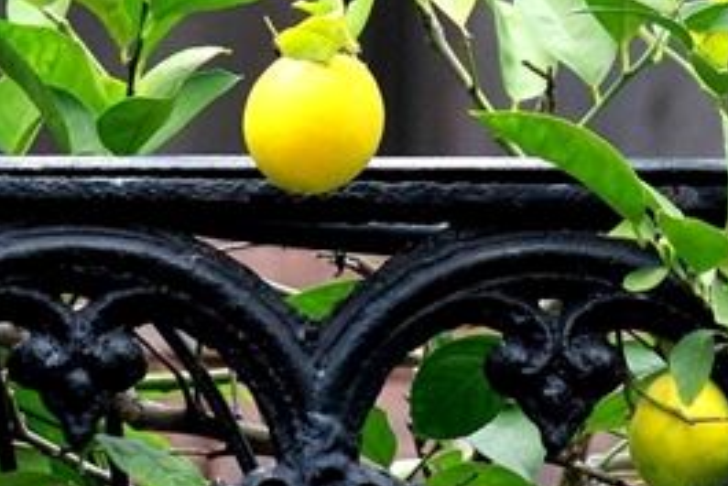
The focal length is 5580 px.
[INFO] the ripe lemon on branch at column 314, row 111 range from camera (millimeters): 2340
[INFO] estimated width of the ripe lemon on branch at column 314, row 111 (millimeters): 58
